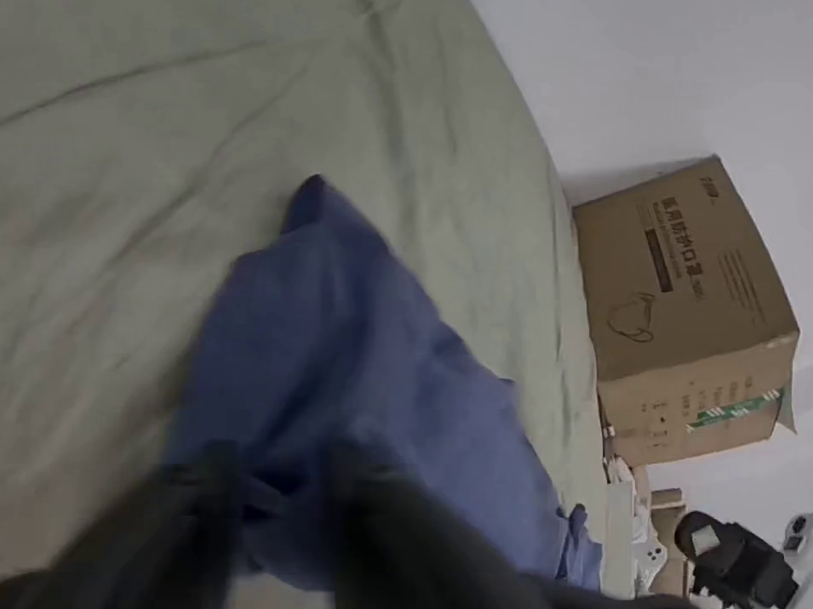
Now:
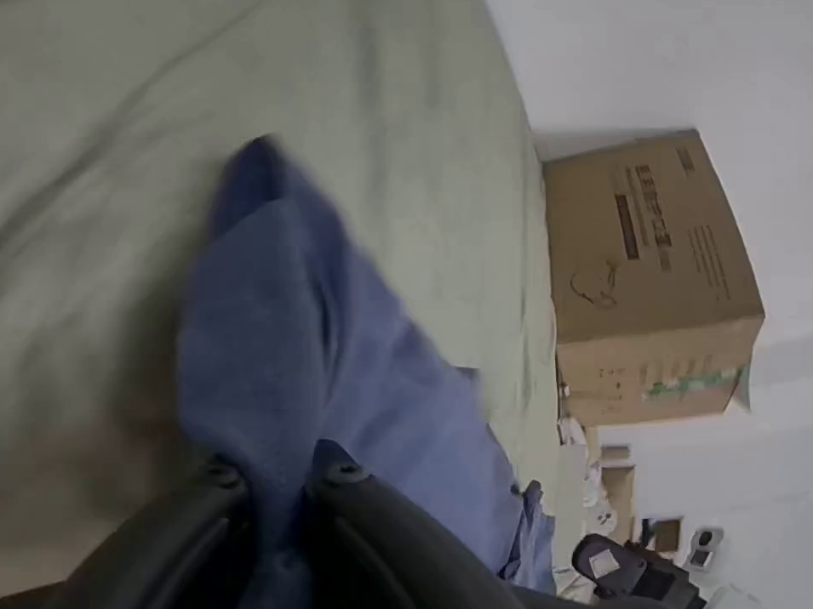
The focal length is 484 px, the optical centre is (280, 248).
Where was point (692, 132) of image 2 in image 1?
[714, 159]
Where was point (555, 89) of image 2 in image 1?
[575, 134]
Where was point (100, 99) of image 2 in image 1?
[186, 151]
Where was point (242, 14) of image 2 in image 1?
[286, 83]
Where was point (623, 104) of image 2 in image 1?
[642, 140]
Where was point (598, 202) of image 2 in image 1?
[627, 240]
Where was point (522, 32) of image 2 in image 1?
[537, 83]
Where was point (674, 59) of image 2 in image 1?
[685, 89]
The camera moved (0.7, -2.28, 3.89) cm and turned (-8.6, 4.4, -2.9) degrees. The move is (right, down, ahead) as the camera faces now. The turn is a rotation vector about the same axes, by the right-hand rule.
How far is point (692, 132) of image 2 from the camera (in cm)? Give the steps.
Match in image 1: (714, 159)
Lens distortion: too large to triangulate
Estimated depth ≈ 100.3 cm
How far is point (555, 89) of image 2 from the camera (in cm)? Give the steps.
Match in image 1: (575, 134)
Lens distortion: too large to triangulate
Estimated depth ≈ 108.5 cm
